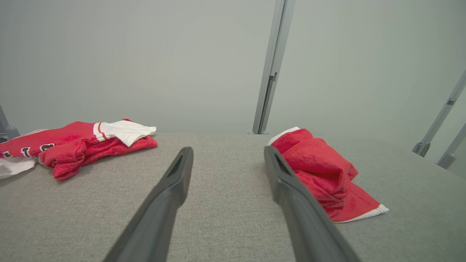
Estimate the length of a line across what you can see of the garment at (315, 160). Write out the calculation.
Actual span ≈ 17.0 cm
Edge pixels: (289, 129), (364, 218)
Span in pixels = √((364 - 289)² + (218 - 129)²) = 116 px
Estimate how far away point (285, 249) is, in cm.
20.9
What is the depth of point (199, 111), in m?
0.733
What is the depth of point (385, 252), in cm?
21.7
